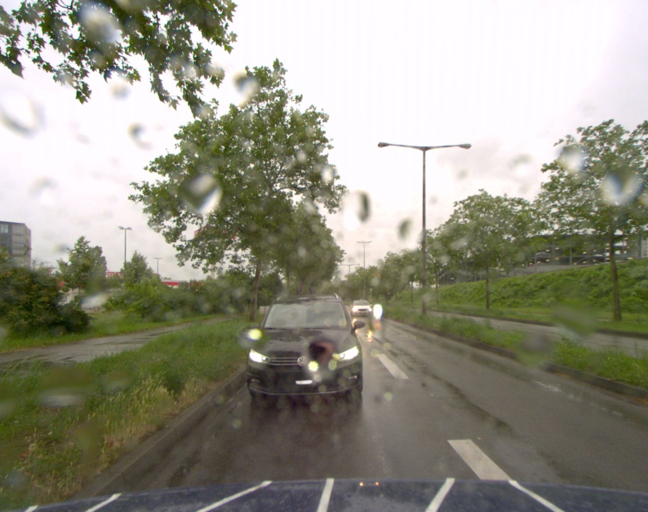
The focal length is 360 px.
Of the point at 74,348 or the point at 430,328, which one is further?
the point at 430,328

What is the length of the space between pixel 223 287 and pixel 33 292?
2152 centimetres

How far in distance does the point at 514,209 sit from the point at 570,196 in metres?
10.6

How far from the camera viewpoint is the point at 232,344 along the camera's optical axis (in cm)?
1030

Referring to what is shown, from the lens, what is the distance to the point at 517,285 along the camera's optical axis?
189 feet

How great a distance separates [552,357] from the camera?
715 cm

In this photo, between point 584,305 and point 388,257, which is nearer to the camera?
point 584,305

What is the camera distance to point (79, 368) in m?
8.60

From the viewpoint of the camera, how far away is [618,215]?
57.1ft

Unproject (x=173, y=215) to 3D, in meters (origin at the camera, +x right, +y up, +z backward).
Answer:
(-6.64, 1.70, -16.19)

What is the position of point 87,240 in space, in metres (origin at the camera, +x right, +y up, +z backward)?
(-18.11, 1.04, -28.03)

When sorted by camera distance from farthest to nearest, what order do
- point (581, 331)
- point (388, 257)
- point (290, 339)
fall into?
point (388, 257)
point (581, 331)
point (290, 339)

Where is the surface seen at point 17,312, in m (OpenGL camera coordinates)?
(-11.10, -2.10, -12.99)

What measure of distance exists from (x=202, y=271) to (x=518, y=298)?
44.4 metres

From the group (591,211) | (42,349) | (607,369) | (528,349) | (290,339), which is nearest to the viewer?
(290,339)

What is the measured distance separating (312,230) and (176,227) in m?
14.7

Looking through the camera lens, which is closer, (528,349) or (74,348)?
(528,349)

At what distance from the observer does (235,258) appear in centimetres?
1952

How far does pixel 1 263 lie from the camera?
13.6 meters

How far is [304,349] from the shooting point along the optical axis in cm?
520

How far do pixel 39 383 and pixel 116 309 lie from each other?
58.7ft

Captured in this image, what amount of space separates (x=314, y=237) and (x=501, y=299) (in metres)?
38.2

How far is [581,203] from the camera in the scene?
1999 centimetres
